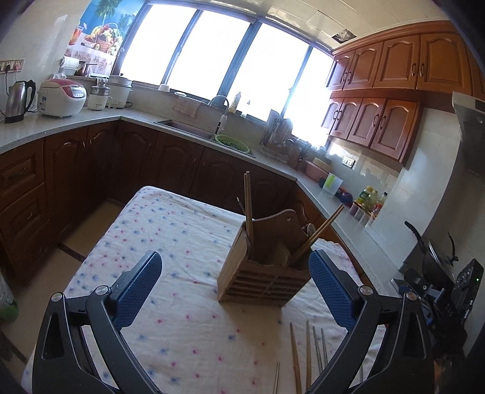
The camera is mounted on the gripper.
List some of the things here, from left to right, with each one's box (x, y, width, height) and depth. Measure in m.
1. white rice cooker: [106, 75, 26, 33], 1.207 m
2. white electric pot: [107, 82, 25, 26], 1.242 m
3. silver faucet: [208, 95, 21, 40], 1.559 m
4. green plastic basket: [215, 135, 35, 19], 1.486 m
5. wooden utensil holder: [217, 210, 94, 97], 0.275 m
6. wooden chopstick: [289, 204, 55, 62], 0.322 m

